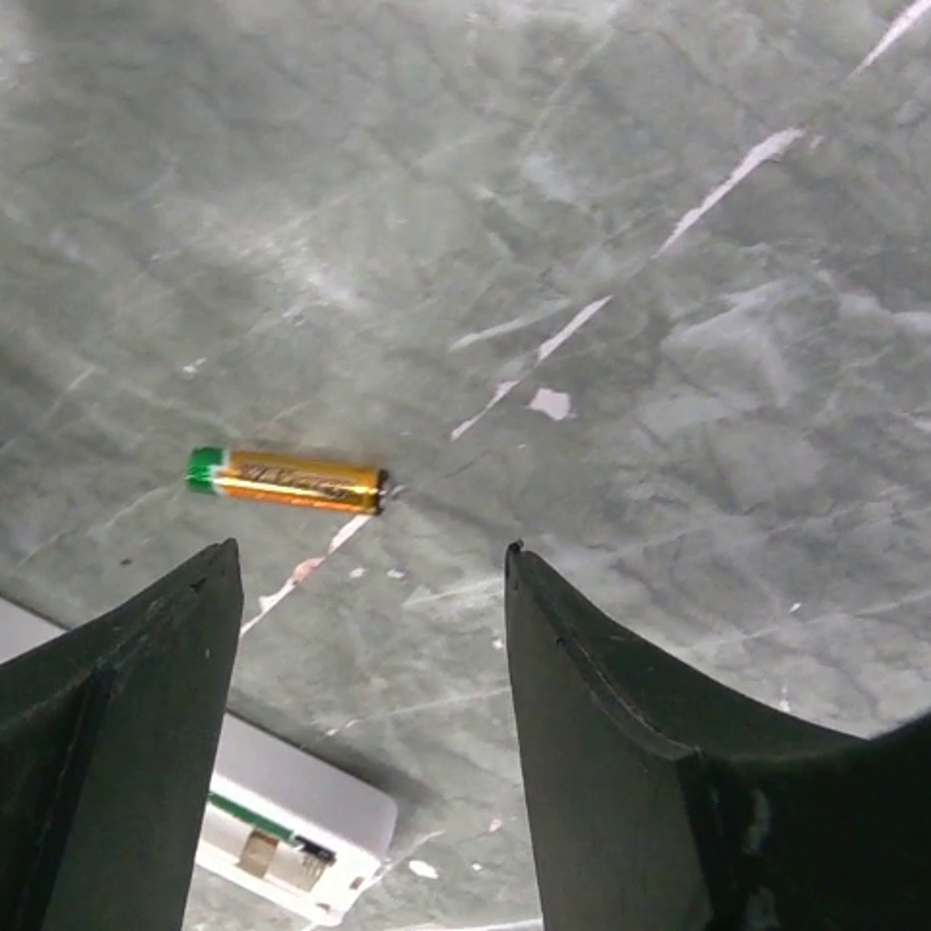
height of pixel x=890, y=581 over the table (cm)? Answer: 0.0 centimetres.
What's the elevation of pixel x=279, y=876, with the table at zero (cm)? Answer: 2.1 centimetres.
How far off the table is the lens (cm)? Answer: 15.8 centimetres.
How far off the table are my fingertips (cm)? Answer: 3.6 centimetres.
